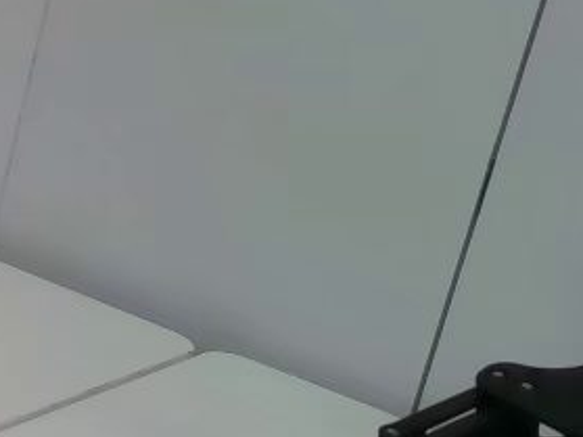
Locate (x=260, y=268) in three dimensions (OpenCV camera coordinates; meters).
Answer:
(-0.025, 0.039, 0.995)

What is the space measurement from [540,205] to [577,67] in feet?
0.335

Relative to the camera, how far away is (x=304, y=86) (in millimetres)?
974

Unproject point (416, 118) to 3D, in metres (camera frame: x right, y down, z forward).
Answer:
(0.093, -0.075, 0.949)

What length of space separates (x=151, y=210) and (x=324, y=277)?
153 mm

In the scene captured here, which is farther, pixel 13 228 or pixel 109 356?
pixel 13 228

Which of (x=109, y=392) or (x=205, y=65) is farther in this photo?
(x=205, y=65)

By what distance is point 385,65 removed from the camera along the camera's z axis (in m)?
0.953

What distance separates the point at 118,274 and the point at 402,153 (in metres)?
0.255

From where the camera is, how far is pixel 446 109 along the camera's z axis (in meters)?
0.942

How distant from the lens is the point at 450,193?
0.945 m

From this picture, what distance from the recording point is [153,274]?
1.024 m

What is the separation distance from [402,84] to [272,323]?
0.694 feet

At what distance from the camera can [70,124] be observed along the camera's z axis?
1.034m

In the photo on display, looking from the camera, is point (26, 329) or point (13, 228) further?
point (13, 228)

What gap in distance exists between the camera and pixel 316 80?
3.183 feet

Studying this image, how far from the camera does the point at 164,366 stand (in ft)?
2.968

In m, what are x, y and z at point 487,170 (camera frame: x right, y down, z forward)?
(0.144, -0.035, 0.936)

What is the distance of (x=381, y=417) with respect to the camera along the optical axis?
92.5 centimetres

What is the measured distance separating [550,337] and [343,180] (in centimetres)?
19.2

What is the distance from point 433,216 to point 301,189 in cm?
10.5
